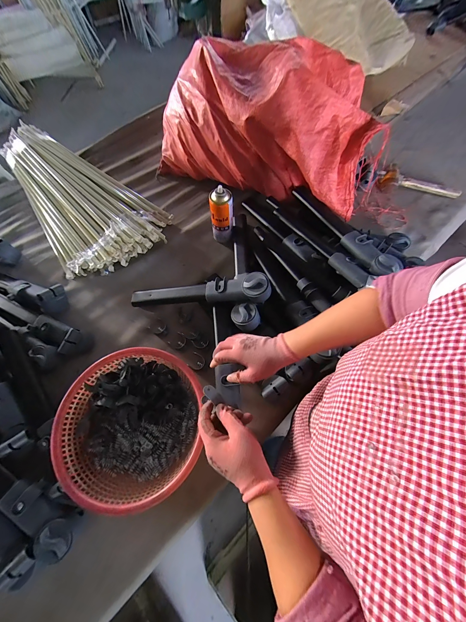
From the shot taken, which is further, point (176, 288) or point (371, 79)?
point (371, 79)

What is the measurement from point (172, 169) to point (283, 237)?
525mm

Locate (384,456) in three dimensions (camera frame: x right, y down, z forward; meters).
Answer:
(0.126, 0.122, 0.196)

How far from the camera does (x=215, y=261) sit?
743 millimetres

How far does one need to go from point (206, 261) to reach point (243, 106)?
16.17 inches

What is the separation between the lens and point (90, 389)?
20.81 inches

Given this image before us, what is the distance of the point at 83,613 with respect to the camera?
0.456m

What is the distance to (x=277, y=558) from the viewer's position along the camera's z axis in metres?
0.276

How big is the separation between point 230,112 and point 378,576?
86.3cm

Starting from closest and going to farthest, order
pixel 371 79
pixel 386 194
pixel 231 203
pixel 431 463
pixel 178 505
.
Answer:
pixel 431 463 < pixel 178 505 < pixel 231 203 < pixel 386 194 < pixel 371 79

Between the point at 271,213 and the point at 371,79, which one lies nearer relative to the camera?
the point at 271,213

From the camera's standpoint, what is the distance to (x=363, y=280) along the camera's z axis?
554 mm

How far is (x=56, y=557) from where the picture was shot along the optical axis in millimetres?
423

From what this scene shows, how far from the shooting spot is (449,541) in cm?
14.3

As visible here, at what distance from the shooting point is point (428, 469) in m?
0.170

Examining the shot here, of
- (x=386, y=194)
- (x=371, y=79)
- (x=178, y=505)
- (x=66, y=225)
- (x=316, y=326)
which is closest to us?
(x=316, y=326)

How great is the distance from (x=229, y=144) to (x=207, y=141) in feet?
0.266

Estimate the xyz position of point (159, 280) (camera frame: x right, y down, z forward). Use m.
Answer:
(-0.233, -0.098, 0.742)

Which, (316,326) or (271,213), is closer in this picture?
(316,326)

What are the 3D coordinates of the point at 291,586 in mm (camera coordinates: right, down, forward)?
(66, 307, 261)

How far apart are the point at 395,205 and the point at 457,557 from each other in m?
0.956

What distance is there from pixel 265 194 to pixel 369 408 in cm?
74.3

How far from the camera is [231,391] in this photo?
54.3 cm
